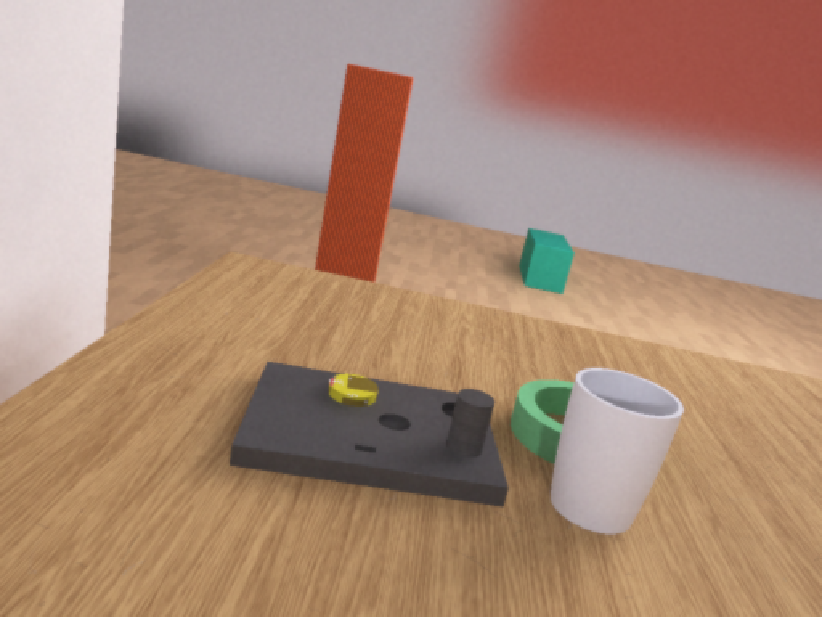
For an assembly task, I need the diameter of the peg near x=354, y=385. 3.4 cm
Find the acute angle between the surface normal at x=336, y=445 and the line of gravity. 0 deg
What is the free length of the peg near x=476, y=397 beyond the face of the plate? 3.6 cm
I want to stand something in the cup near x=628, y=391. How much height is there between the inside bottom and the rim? 7.7 cm
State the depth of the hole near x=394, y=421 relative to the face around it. 0.5 cm
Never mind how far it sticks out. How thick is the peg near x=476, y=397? 2.4 cm
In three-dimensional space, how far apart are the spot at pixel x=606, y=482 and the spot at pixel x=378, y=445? 13.5 cm
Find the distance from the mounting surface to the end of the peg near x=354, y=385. 0.7 cm
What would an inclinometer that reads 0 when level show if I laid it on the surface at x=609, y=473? 86 deg
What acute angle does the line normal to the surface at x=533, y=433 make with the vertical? 90 deg
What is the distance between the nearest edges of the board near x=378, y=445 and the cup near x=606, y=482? 3.1 cm
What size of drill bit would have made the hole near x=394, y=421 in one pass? 2.2 cm
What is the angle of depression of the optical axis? 18 deg
